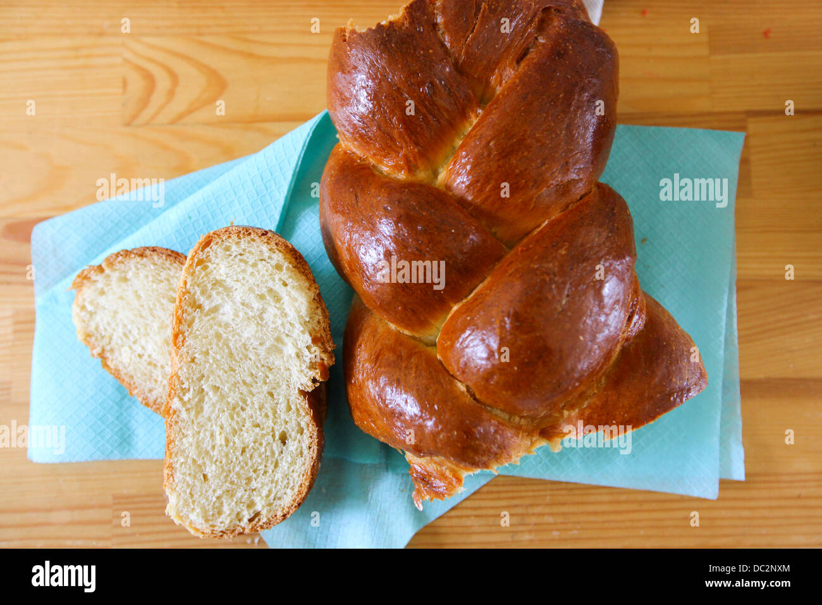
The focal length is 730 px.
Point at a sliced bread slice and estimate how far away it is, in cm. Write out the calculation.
Pixel: (245, 385)
Edges: (233, 535), (257, 229)
Apparent size = √((257 - 233)² + (535 - 229)²) = 307 px
Actual size ≈ 13.3 cm
Distance from the camera = focal length · actual size / apparent size = 730 · 13.3 / 307 = 31.6 cm
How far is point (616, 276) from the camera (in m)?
0.270
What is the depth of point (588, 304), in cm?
26.3
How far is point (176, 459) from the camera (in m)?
0.316
